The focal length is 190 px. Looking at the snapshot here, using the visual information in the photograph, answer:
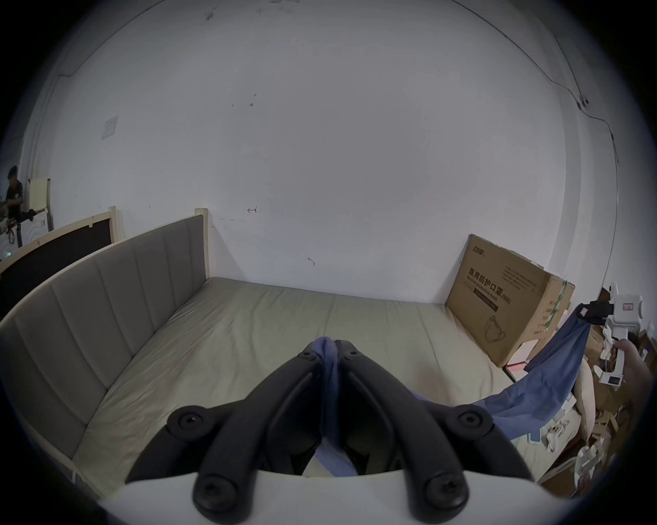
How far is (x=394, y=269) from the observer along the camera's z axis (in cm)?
104.6

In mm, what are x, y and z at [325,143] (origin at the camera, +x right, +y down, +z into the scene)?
(-16, -564, 799)

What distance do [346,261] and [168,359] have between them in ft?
2.957

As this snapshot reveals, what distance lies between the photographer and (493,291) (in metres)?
0.764

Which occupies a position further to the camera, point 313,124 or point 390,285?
point 390,285

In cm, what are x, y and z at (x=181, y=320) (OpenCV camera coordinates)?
(-59.3, 23.0, 61.6)

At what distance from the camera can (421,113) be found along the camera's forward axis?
2.424 feet

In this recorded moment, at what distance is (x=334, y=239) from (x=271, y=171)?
457mm

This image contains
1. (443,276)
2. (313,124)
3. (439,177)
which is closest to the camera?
(313,124)

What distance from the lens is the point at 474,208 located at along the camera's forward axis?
0.931 metres

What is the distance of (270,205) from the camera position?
892 mm

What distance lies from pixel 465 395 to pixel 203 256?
1326 mm

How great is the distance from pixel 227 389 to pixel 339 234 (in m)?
0.807

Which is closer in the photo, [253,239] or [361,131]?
[361,131]

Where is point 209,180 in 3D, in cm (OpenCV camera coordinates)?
(-61.2, -42.6, 82.1)

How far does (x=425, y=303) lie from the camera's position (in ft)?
3.706

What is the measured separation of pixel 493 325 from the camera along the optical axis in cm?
71.2

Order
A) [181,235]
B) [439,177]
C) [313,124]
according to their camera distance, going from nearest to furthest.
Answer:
[181,235] < [313,124] < [439,177]

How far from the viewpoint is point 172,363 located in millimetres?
429

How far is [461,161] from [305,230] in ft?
3.158

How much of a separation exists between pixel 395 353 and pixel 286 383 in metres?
0.738

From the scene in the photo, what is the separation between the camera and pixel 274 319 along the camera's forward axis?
767 mm

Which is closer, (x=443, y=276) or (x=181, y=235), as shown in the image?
(x=181, y=235)
